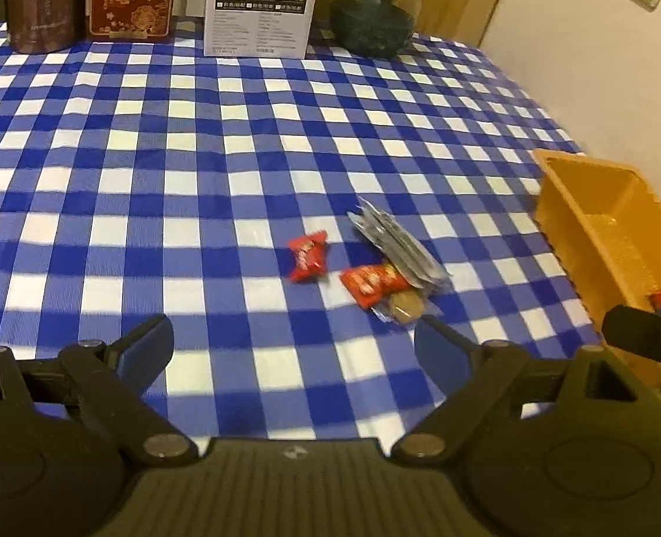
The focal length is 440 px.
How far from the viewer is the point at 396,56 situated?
604 millimetres

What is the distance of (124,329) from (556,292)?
361 mm

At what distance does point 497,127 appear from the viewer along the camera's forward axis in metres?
0.54

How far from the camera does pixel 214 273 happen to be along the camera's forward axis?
29.9cm

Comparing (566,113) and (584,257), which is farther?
(566,113)

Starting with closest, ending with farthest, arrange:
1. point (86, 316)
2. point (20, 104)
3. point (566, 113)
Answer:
point (86, 316)
point (20, 104)
point (566, 113)

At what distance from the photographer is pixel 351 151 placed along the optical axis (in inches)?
16.70

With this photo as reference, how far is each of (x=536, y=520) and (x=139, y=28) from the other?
59.0 cm

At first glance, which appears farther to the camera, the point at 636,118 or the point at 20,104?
the point at 636,118

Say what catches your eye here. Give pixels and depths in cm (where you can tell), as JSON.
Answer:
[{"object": "glass jar", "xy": [379, 0]}, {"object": "small red candy", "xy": [308, 257], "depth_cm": 31.1}, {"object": "red wrapped snack", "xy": [369, 282], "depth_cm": 30.9}]

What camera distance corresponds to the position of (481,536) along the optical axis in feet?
0.15

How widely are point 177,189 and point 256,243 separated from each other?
0.08 meters

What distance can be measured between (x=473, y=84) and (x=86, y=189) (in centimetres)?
57.0

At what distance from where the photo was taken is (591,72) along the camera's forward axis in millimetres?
529

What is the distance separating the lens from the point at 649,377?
0.28 metres

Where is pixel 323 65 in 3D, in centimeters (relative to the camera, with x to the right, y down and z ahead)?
(-0.6, -26.5, 52.7)

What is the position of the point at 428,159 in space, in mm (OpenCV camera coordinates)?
(106, -115, 450)

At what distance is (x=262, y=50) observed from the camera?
49.9cm
